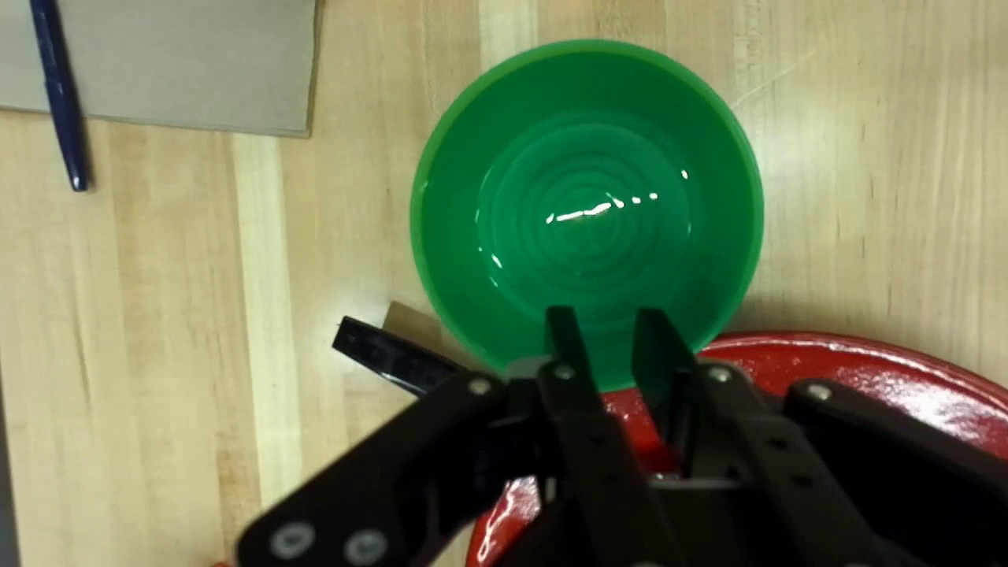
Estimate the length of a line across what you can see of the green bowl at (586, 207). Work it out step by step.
True size ≈ 12.2 cm
Opposite edges: (416, 177), (759, 246)
Apparent size = √((759 - 416)² + (246 - 177)²) = 350 px
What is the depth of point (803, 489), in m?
0.084
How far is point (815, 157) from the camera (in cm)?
23.0
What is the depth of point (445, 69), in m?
0.267
